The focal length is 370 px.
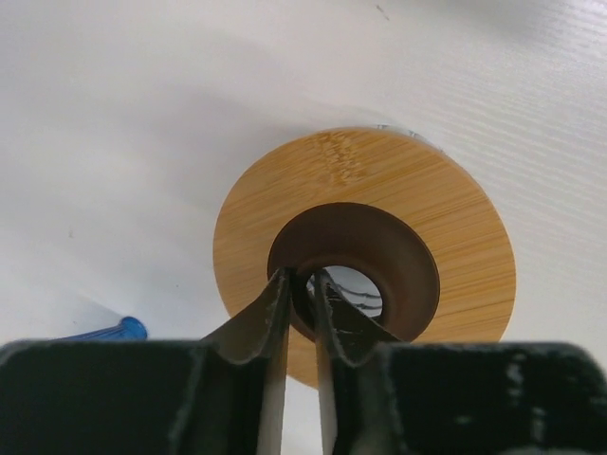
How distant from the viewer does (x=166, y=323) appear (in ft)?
1.118

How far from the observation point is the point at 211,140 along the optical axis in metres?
0.258

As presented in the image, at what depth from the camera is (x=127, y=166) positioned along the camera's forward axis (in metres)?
0.288

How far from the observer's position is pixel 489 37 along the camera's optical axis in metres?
0.191

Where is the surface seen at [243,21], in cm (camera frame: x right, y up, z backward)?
(-3.9, 12.7, -22.3)

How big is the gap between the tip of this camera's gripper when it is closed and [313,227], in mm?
21

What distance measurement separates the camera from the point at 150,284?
0.328 meters

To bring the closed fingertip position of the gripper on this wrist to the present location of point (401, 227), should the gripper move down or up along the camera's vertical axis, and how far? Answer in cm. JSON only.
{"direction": "up", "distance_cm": 1.9}

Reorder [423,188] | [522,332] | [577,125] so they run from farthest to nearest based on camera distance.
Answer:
[522,332], [577,125], [423,188]

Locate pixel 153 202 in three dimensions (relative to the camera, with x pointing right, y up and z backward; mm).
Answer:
(-122, 22, -293)

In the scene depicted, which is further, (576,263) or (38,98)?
(38,98)

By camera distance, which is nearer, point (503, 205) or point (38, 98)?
point (503, 205)

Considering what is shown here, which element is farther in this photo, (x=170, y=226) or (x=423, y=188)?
(x=170, y=226)

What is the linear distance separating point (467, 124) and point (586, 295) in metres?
0.129

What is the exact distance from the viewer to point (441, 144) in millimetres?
217

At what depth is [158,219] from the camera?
0.298 m

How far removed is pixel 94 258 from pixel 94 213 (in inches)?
1.82

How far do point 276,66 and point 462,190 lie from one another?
15.3 cm

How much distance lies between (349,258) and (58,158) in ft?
0.944

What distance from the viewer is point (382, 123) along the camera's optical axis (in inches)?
8.74

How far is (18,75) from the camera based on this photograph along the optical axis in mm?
286

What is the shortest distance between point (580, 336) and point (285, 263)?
0.211 meters

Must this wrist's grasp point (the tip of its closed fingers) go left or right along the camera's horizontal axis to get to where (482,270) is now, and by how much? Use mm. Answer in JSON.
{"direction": "right", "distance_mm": 64}

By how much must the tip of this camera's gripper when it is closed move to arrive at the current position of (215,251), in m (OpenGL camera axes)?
(-0.038, 0.008, -0.015)

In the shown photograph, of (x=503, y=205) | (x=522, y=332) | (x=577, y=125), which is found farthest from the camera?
(x=522, y=332)

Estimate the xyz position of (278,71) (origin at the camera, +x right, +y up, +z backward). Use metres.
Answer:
(-0.018, 0.098, -0.228)

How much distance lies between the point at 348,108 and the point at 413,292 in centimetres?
13.2
